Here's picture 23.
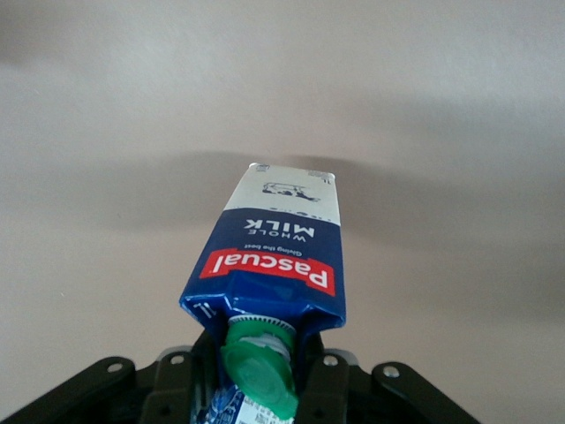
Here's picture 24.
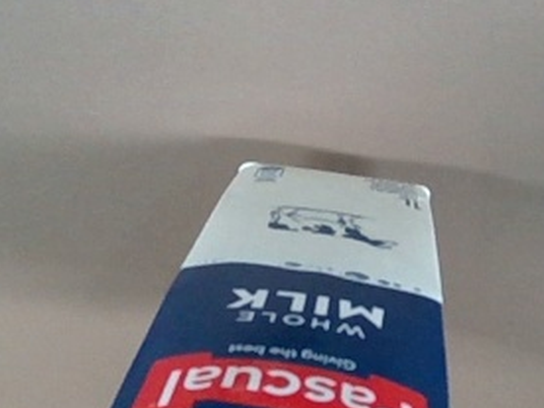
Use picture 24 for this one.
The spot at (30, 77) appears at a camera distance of 35.5 cm.
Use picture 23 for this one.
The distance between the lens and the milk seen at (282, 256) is 15.0 cm.
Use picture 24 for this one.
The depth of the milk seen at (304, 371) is 14.8 cm.
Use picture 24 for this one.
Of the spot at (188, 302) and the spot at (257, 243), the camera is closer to the spot at (188, 302).
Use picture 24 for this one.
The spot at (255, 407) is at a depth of 13.6 cm.
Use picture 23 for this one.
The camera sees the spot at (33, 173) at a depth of 40.7 cm.
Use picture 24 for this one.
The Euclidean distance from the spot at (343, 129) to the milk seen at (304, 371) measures 21.4 cm.
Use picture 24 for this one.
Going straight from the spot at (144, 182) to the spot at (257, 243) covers 16.8 cm.
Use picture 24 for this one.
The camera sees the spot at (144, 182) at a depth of 37.0 cm.
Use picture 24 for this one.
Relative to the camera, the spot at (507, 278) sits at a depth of 37.1 cm.
